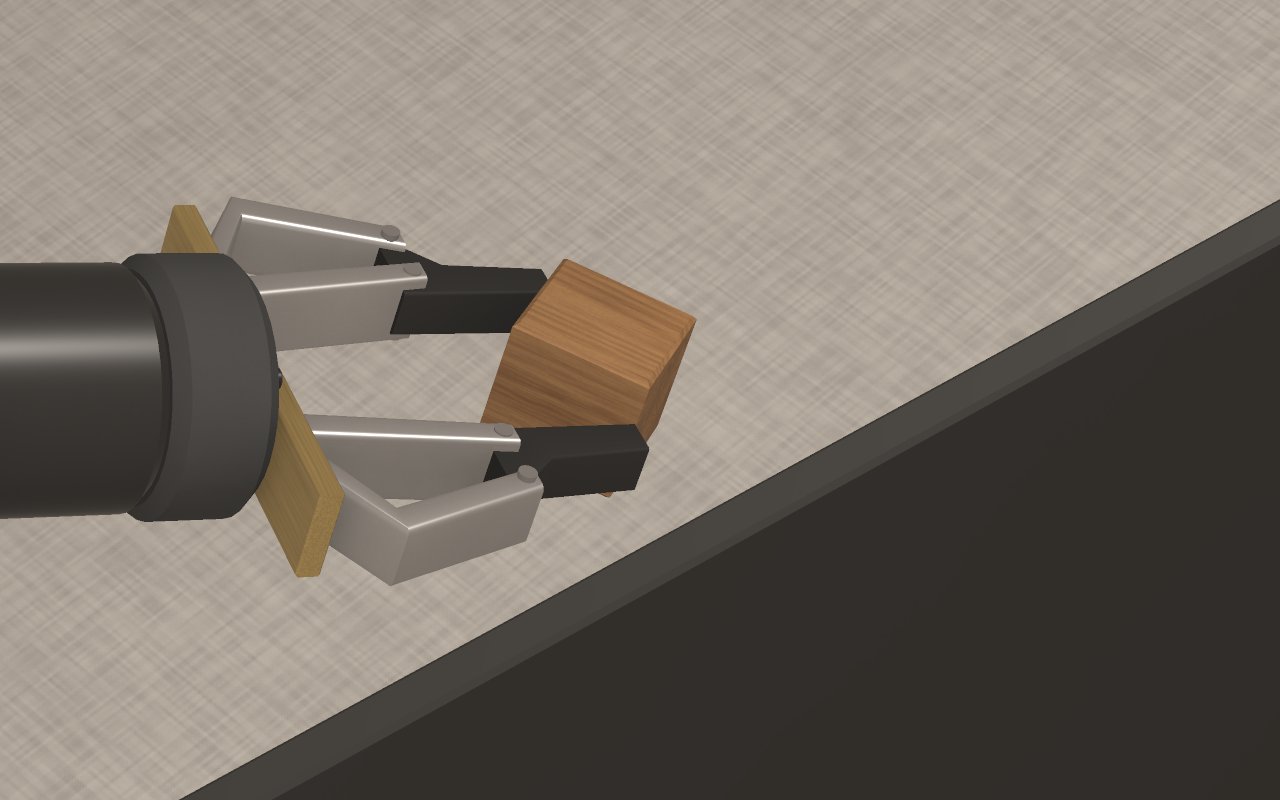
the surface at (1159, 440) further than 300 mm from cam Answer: yes
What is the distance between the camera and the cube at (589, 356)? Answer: 956 mm
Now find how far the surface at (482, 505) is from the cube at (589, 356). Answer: 58 mm
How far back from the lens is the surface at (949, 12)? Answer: 1452 mm
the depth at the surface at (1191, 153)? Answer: 1410 mm
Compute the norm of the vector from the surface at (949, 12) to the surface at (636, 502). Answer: 249 mm
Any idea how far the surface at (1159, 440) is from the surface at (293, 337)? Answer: 297 mm
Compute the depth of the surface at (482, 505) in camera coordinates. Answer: 915 mm
